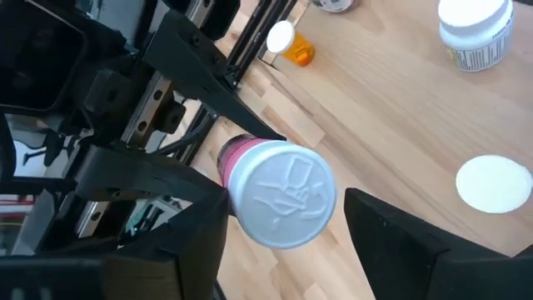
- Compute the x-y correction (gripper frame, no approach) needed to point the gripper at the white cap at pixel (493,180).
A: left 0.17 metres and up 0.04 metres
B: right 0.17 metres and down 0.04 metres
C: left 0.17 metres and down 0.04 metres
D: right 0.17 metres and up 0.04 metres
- B
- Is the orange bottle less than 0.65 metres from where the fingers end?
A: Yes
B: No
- A
